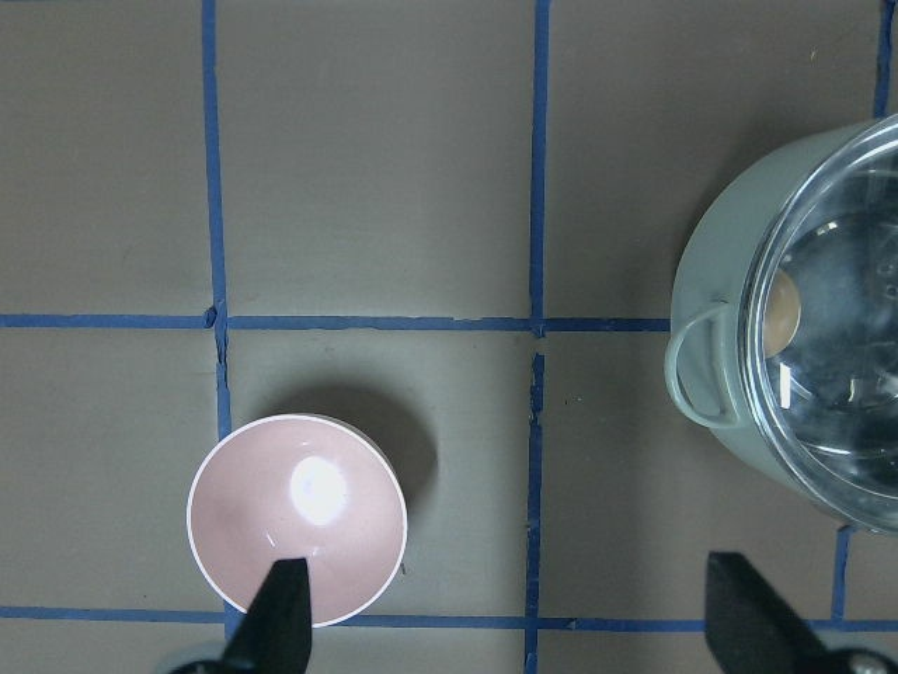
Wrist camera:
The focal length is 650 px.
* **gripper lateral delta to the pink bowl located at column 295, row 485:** left by 13.6 cm
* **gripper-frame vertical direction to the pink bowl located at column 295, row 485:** down
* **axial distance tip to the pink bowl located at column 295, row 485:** 32.9 cm
